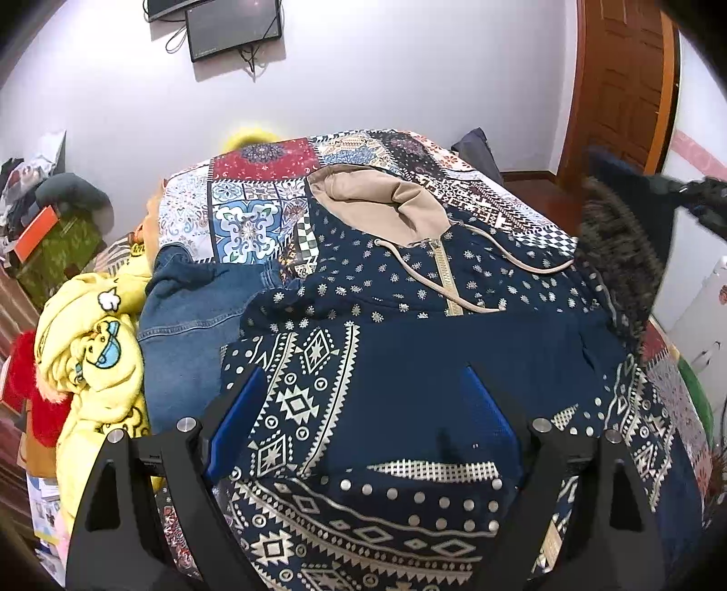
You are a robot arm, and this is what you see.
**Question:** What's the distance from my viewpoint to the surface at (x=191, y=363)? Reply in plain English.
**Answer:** Its depth is about 28.0 centimetres.

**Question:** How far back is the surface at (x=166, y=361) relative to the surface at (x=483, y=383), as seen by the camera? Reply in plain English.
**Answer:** Around 17.5 centimetres deeper.

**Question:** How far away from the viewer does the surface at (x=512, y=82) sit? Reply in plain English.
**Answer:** Roughly 112.8 centimetres.

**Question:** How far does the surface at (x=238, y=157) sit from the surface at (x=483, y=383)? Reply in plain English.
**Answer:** Roughly 61.8 centimetres.

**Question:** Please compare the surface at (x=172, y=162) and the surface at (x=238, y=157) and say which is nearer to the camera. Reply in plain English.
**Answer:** It looks like the surface at (x=238, y=157) is nearer.

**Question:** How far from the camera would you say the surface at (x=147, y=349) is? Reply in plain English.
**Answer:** 27.2 centimetres, roughly.

